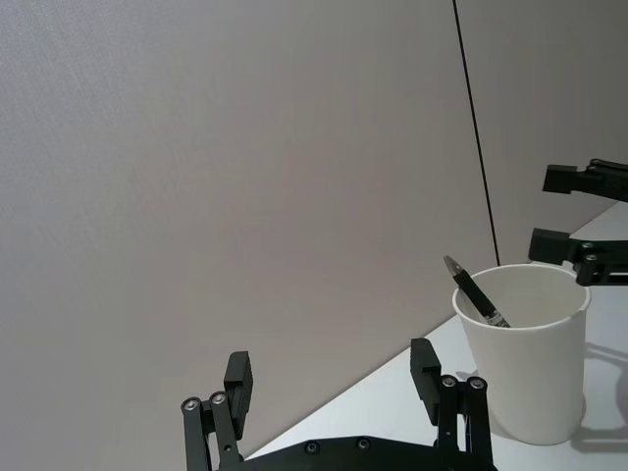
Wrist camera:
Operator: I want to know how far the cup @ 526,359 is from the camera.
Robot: Around 25.2 centimetres
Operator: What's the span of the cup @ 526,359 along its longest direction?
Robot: Around 13.5 centimetres
